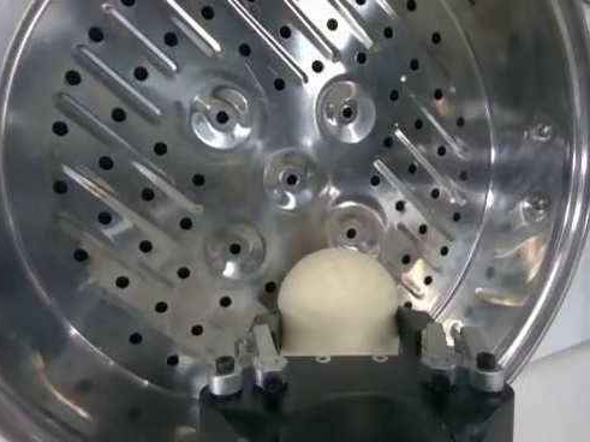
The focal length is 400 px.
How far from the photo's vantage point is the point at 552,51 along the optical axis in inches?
7.57

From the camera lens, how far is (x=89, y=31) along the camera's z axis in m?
0.19

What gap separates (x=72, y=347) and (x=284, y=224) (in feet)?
0.42

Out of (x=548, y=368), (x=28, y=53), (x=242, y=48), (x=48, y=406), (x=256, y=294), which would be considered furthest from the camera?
(x=548, y=368)

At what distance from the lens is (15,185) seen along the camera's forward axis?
19.8 cm

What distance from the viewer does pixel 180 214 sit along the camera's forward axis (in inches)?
8.64

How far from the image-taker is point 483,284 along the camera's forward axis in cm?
25.0

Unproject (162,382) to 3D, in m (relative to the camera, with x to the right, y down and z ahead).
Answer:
(-0.076, 0.093, 0.231)

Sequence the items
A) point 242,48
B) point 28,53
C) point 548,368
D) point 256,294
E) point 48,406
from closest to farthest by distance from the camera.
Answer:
1. point 48,406
2. point 28,53
3. point 242,48
4. point 256,294
5. point 548,368

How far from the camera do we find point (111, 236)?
0.700 feet

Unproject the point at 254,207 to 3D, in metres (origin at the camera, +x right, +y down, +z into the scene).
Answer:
(-0.023, -0.008, 0.228)

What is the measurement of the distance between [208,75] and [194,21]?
0.087 ft

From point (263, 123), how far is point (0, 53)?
118 millimetres

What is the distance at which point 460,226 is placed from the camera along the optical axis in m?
0.26

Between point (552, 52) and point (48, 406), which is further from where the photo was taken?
point (552, 52)

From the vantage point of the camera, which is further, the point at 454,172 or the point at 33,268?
the point at 454,172

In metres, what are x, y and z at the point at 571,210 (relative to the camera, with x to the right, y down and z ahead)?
(0.151, -0.006, 0.205)

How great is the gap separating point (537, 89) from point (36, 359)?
28.6cm

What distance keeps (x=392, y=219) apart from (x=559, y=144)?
4.02 inches

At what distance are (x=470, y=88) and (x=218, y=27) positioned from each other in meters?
0.16

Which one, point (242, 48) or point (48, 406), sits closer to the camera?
point (48, 406)

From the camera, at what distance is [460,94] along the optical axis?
24.9 cm

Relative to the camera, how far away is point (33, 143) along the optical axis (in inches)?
7.72
